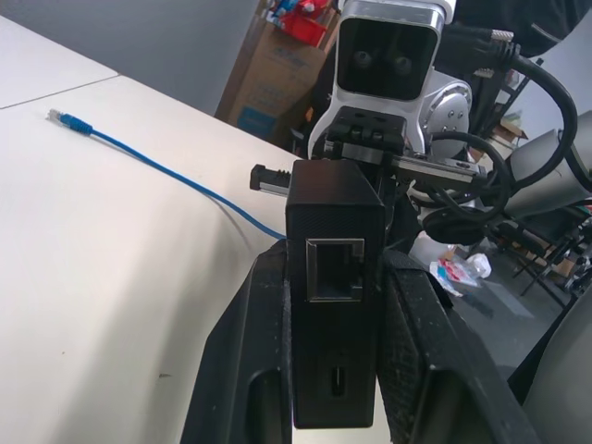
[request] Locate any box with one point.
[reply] <335, 306>
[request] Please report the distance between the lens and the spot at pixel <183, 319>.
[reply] Approx. 23.2 centimeters.
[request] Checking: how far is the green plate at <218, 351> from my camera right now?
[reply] No green plate in view.
